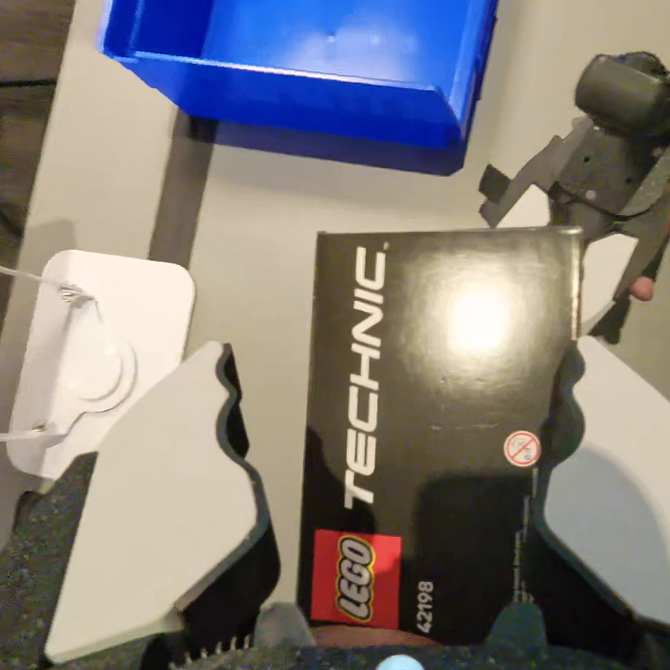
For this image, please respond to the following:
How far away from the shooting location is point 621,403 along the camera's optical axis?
8.7 cm

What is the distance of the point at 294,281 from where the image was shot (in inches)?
18.02

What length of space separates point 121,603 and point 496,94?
0.477 metres

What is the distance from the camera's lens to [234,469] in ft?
0.275

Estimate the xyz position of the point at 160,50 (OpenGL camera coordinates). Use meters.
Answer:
(-0.148, 0.252, -0.474)

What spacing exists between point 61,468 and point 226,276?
0.818ft

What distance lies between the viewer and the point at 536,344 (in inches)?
5.57

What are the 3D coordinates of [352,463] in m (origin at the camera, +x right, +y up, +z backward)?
(0.008, -0.045, -0.155)

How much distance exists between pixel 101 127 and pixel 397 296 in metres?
0.502

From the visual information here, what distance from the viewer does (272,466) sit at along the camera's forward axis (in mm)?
437

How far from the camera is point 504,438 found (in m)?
0.139

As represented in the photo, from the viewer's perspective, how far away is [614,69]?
20.5cm

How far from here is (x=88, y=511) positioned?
3.12 inches

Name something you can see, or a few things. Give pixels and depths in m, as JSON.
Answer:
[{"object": "table", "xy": [114, 152], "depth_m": 0.536}, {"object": "black box", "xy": [444, 391], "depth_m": 0.148}]
